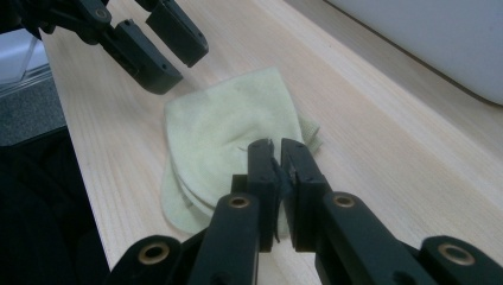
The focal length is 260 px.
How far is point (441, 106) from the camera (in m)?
0.180
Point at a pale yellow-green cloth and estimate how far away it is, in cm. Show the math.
Location: (237, 113)
Edges: (163, 181), (287, 94)
Span in pixels = √((287 - 163)² + (181 - 94)²) = 151 px
True span ≈ 9.0 cm
Depth = focal length × true span / span in pixels = 260 × 9.0 / 151 = 15.5 cm
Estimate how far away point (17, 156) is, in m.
0.277
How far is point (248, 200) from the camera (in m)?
0.066
